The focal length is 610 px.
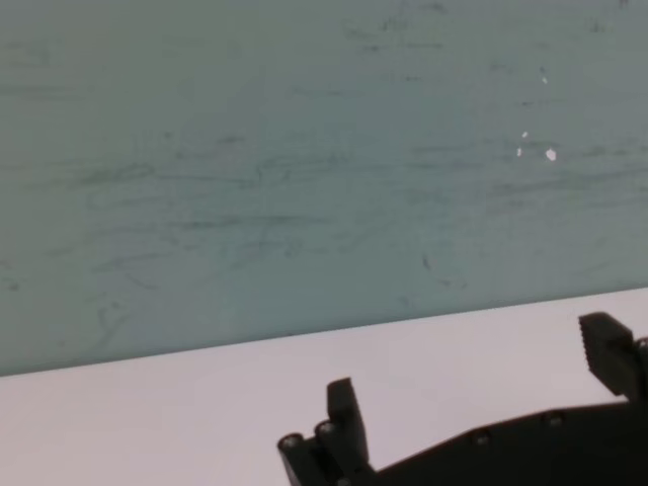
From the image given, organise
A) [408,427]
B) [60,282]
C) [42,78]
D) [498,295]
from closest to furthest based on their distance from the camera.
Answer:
1. [408,427]
2. [42,78]
3. [60,282]
4. [498,295]

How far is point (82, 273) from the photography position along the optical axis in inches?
18.23

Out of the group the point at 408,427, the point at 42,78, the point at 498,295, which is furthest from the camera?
the point at 498,295

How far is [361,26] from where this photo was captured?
441 millimetres

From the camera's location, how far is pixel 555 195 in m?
0.495

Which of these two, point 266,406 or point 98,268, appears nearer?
point 266,406

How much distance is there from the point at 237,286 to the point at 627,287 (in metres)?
0.330

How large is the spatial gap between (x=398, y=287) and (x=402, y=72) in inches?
6.62

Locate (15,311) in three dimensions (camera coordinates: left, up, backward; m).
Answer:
(0.238, -0.043, -0.464)

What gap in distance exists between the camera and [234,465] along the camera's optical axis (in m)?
0.335

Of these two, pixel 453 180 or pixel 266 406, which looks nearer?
pixel 266 406

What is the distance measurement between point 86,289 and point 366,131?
24.4 centimetres

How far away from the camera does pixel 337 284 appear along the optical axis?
49.1 cm

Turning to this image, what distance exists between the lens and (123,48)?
0.424 meters

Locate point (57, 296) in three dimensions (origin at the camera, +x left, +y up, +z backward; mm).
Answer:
(207, -32, -465)

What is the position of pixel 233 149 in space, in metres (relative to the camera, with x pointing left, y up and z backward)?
(0.073, 0.078, -0.453)

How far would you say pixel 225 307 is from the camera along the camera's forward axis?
1.589ft

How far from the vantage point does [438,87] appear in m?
0.460

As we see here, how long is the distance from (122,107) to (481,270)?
30.5 cm

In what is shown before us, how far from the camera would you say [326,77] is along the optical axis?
0.447 meters

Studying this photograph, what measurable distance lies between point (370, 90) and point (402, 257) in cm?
13.4

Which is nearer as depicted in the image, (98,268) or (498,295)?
(98,268)

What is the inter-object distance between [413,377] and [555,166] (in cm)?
21.1
